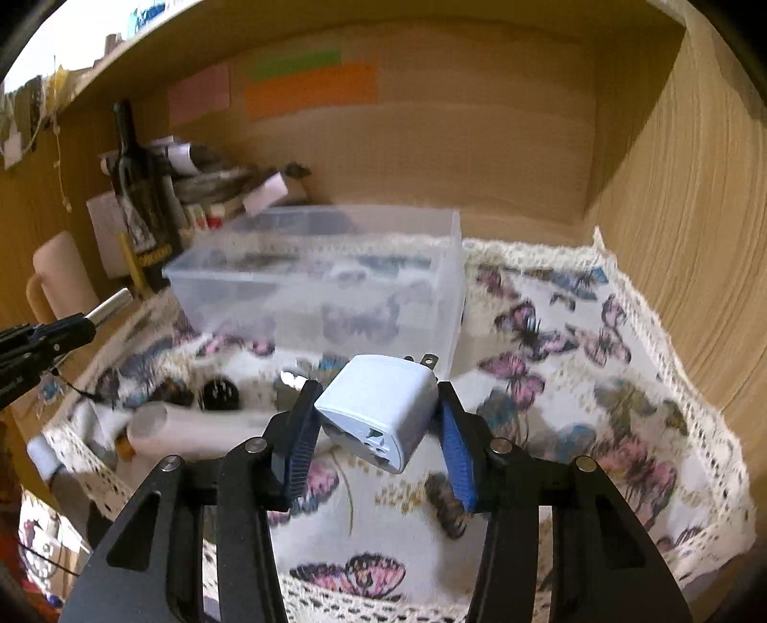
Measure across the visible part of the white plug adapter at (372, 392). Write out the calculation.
Physical size ≈ 3.8 cm
Opposite edges: (339, 373), (428, 425)
Apparent size = √((428 − 339)² + (425 − 373)²) = 103 px
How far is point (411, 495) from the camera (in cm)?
14.2
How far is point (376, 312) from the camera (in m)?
0.19
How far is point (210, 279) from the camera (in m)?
0.21
